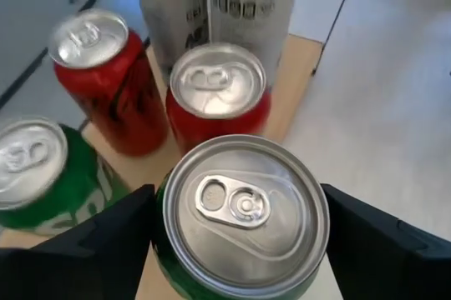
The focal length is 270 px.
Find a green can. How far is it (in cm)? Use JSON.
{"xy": [42, 179], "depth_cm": 13.2}
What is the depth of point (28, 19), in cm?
155.1
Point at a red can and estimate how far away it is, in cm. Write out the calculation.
Location: (218, 101)
Endpoints: (166, 105), (264, 81)
Apparent size = sqrt((264 - 166)**2 + (105 - 81)**2) = 101 px
True size ~ 5.9 cm
Distance from the camera = focal length * true size / apparent size = 270 * 5.9 / 101 = 15.8 cm
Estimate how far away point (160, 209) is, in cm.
9.1
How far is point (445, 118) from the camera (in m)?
0.314
